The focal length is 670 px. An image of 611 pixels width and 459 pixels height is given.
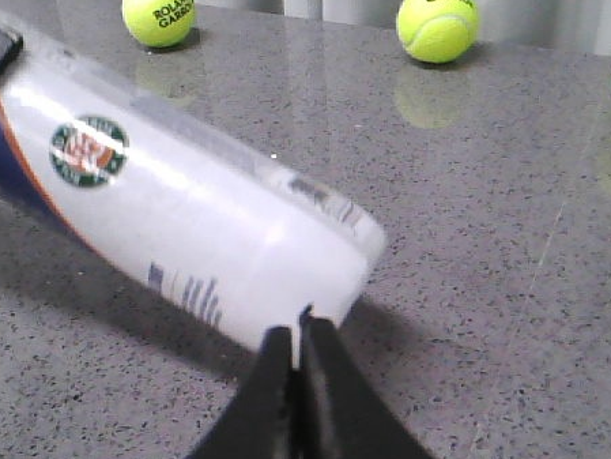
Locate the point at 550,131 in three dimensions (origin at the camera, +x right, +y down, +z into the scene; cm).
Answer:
(17.6, -7.1, 48.4)

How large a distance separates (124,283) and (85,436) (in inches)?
3.84

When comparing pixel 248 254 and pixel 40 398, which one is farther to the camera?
pixel 40 398

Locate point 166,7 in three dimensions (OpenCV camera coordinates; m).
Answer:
(-0.129, -0.206, 0.609)

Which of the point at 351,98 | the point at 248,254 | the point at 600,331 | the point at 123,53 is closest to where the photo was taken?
the point at 248,254

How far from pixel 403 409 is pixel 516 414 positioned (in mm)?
47

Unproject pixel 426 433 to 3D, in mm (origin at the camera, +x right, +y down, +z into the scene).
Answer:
(50, 84, 287)

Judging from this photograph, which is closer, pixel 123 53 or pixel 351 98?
pixel 351 98

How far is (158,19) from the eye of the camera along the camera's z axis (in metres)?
0.610

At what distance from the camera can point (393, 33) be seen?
653 mm

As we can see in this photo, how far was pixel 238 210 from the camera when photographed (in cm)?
24.3

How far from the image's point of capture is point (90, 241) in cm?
25.9

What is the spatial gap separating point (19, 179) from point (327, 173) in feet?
0.759

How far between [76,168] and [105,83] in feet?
0.134

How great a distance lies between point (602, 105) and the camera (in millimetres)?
511

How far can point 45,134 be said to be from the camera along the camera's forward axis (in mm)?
251

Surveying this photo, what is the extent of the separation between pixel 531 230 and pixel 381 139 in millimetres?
136

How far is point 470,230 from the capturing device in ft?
1.294

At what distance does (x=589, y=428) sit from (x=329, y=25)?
496 millimetres

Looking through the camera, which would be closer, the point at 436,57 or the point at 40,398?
the point at 40,398

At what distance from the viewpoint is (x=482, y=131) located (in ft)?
1.602

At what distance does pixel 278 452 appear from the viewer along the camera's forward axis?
3.08 inches

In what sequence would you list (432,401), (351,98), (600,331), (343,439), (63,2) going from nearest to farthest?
(343,439) → (432,401) → (600,331) → (351,98) → (63,2)
